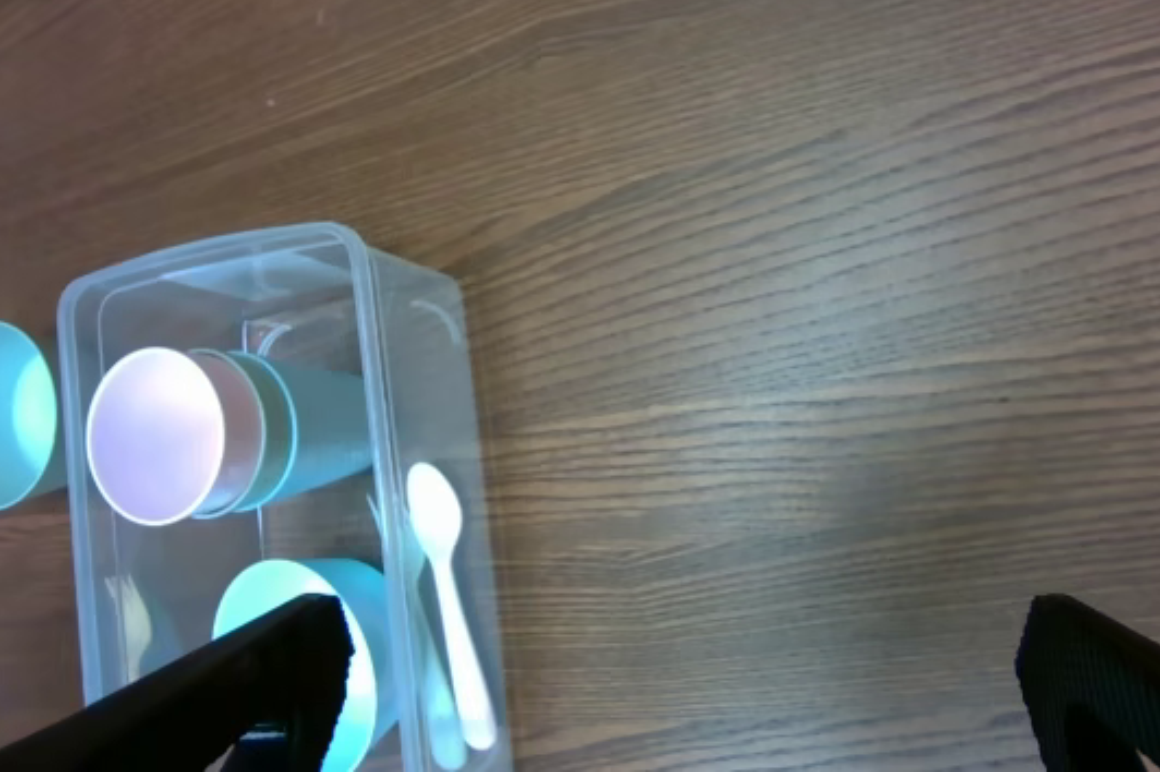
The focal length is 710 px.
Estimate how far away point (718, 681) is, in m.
0.358
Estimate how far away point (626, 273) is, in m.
0.375
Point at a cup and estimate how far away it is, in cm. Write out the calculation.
Location: (22, 452)
Endpoints: (23, 334), (23, 498)
Size in pixels = 498 - 334 = 164 px
Real size: about 11.0 cm
Depth = focal length * real size / size in pixels = 710 * 11.0 / 164 = 47.6 cm
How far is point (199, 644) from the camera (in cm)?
40.4
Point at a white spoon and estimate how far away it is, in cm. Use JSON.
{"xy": [435, 509], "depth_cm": 37.8}
